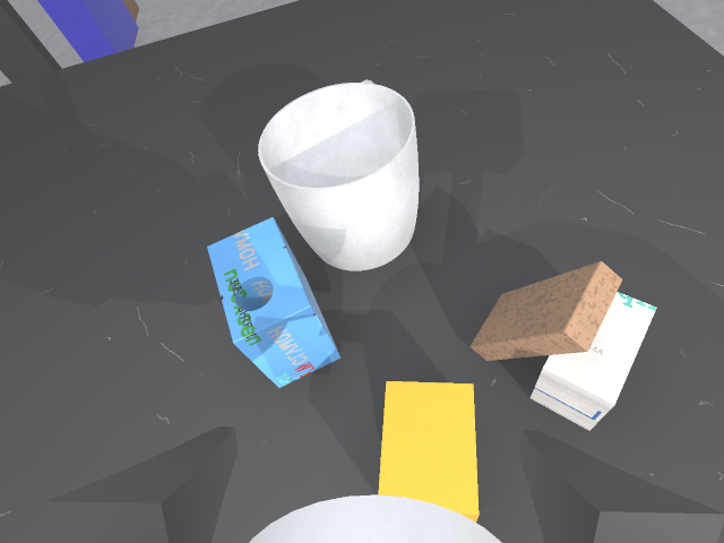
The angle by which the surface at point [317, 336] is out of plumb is 0°.
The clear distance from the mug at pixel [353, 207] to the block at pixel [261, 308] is 1.1 cm.
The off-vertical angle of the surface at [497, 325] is 33°.
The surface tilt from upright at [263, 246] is 90°.
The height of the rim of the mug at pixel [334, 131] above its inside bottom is 8.4 cm.
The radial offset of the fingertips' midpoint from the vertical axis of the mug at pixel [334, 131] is 17.8 cm.
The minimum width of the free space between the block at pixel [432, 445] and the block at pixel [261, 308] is 4.6 cm.
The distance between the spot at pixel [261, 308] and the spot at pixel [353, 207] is 7.3 cm.
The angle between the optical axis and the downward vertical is 35°.
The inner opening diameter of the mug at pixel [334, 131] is 8.9 cm.
